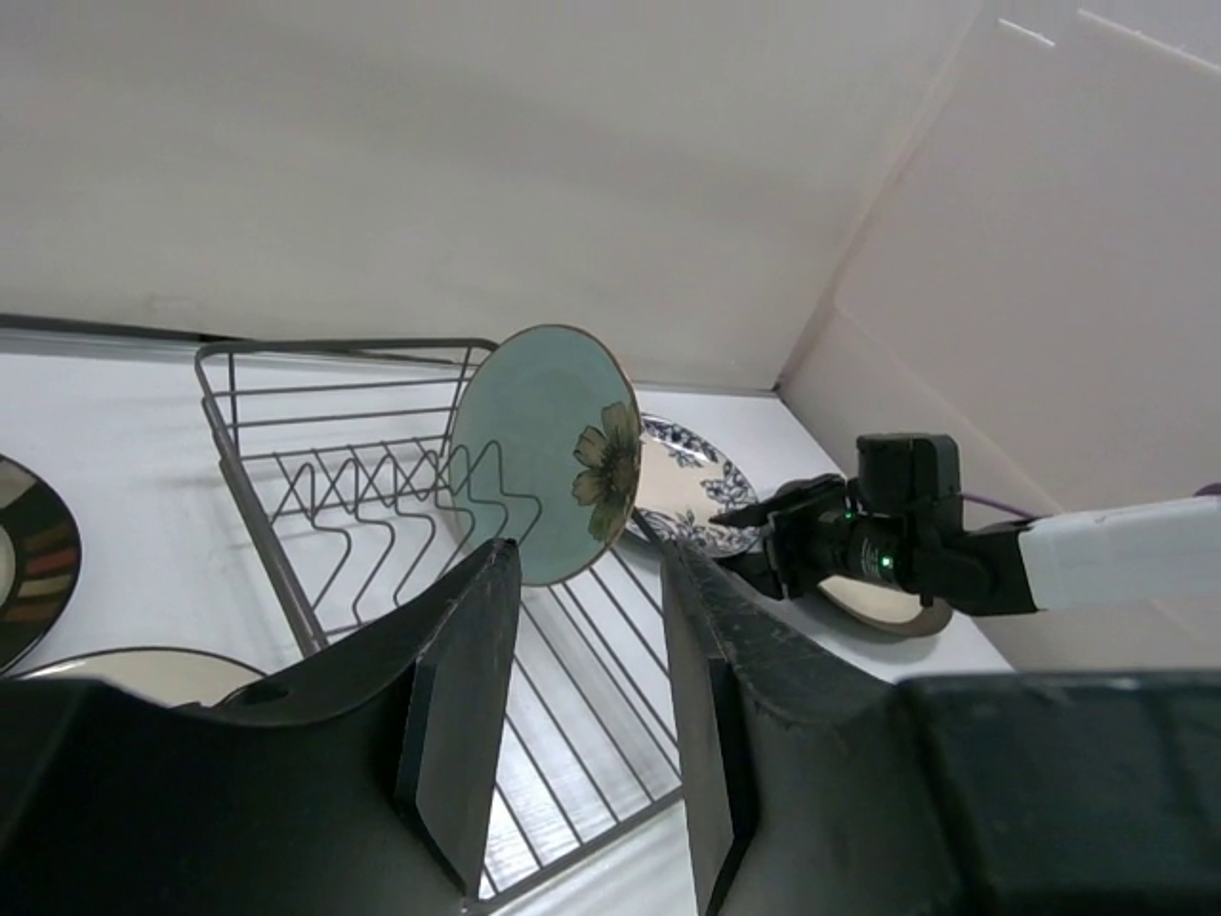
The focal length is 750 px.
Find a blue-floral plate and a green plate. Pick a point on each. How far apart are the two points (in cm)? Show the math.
Blue-floral plate: at (693, 485), depth: about 80.8 cm
Green plate: at (544, 458), depth: about 57.1 cm
Difference across the image: about 14.0 cm
Depth difference = 80.8 - 57.1 = 23.7 cm
Total distance = sqrt(difference across the image^2 + depth difference^2) = sqrt(14.0^2 + 23.7^2) = 27.5 cm
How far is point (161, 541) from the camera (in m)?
0.501
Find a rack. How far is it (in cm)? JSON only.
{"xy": [332, 462], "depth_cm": 62.4}
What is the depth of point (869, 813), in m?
0.039
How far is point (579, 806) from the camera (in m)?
0.477
